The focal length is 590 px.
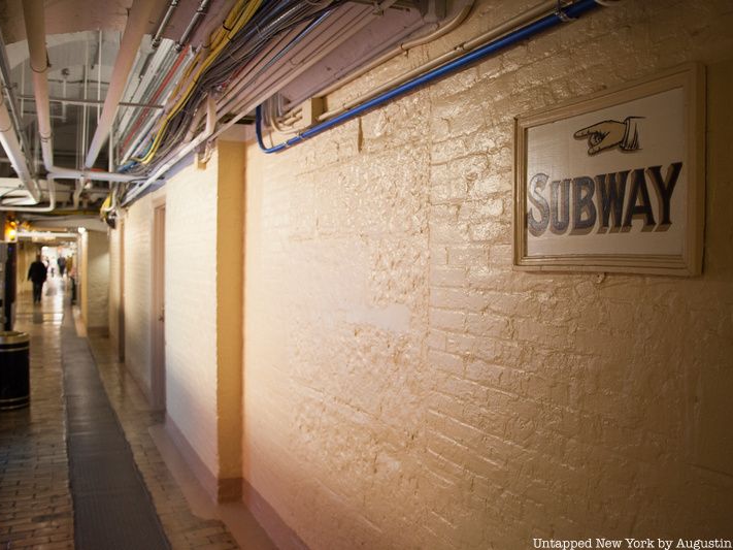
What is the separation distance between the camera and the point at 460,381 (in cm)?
210

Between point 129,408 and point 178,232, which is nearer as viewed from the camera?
point 178,232

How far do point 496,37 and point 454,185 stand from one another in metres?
0.52

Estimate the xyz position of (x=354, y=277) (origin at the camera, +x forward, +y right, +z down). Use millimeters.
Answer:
(2938, -62, 10)

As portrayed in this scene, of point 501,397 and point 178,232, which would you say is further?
point 178,232

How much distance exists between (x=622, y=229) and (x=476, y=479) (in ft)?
3.31

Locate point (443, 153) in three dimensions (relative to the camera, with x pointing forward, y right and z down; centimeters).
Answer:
(221, 29, -46)

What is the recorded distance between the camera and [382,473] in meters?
2.63

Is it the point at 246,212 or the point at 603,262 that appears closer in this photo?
the point at 603,262

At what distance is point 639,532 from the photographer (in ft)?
4.77

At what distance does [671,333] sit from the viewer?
140cm

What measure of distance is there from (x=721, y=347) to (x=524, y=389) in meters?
0.63

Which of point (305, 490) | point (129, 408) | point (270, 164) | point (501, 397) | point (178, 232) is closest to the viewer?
point (501, 397)

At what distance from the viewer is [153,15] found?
2.69 m

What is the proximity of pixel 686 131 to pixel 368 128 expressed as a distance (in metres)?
1.67

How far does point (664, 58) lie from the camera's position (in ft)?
4.67

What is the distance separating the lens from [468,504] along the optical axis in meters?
2.05

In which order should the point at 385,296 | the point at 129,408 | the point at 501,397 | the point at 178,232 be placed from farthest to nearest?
the point at 129,408 → the point at 178,232 → the point at 385,296 → the point at 501,397

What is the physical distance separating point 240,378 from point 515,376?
315cm

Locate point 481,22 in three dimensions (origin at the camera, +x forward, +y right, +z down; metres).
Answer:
(2.00, 0.40, -0.87)

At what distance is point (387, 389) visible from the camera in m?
2.61

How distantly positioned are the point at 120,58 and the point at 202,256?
2.25 metres

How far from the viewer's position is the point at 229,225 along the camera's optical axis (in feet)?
15.0
